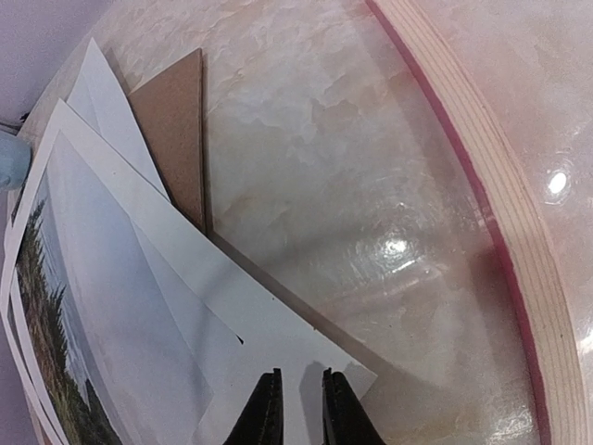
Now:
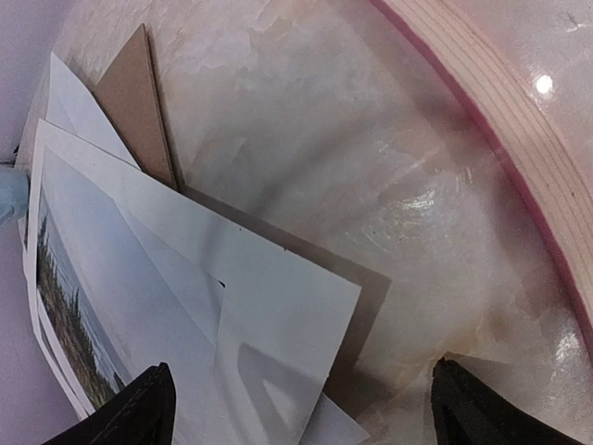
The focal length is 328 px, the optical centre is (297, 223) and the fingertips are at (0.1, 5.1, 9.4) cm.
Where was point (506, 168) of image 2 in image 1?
[514, 300]
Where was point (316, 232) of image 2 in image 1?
[337, 312]
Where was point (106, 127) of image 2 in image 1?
[137, 141]
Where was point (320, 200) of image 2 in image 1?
[348, 286]
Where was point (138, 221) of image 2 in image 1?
[155, 248]
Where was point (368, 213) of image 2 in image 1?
[388, 308]
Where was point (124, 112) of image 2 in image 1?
[161, 134]
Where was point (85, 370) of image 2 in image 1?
[51, 364]
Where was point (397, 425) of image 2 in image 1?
out of view
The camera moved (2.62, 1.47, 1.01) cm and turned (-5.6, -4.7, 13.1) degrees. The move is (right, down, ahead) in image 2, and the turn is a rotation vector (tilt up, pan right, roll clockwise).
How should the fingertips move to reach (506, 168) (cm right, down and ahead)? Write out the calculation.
In image 1: (514, 300)
Lens distortion: too large to triangulate
Depth by eye ≈ 8.1 cm
Right of the camera ≈ 6.1 cm
Down from the camera ≈ -1.6 cm
Offset = (right, down, depth) − fingertips = (6.1, -1.6, 8.1) − (0.1, 5.1, 9.4) = (6.0, -6.7, -1.3) cm
Would closing now pinch that exact spot? no
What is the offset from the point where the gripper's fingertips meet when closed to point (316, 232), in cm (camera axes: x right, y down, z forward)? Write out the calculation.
In image 1: (337, 312)
Lens distortion: small
Corrected for the turn = (337, 312) rotated by (5.6, 4.7, -13.1) degrees = (379, 265)
Parallax in x = 379 − 316 = 63 px
Pixels from centre = 379 − 297 = 82 px
Depth = (focal length × move right − pixels from centre × move ahead) / parallax = (328 × 2.62 − 82 × 1.01) / 63 = (859.36 − 82.82) / 63 = 776.54 / 63 = 12.3 cm
Right of the camera = (x − centre x) × depth / focal length = (316 − 297) × 12.3 / 328 = 0.7 cm
Down from the camera = (y − centre y) × depth / focal length = (232 − 223) × 12.3 / 328 = 0.3 cm
Offset = (right, down, depth) − fingertips = (0.7, 0.3, 12.3) − (0.1, 5.1, 9.4) = (0.6, -4.8, 2.9) cm
Would closing now pinch that exact spot? no
